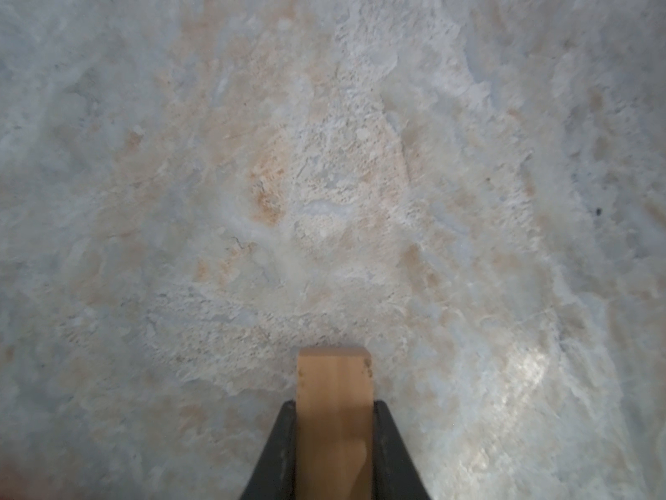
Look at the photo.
Is pixel (639, 91) at less than 0.2 meters from the camera?
yes
Measure the straight-line distance from pixel (548, 247) to pixel (218, 131). Roughly is fine.
0.13 meters
From this vantage point, how far off is pixel (455, 448)? Roughly is fine.
0.10 meters
Pixel (461, 320) is how far from pixel (455, 448)? Roughly is fine.
0.04 meters
How far away from the viewer does pixel (461, 320) sit? Roughly is fine.
0.10 meters
depth of pixel (548, 247)
Roughly is fine.
0.10 meters
What is the depth value of pixel (218, 131)? Roughly is fine.
0.11 meters
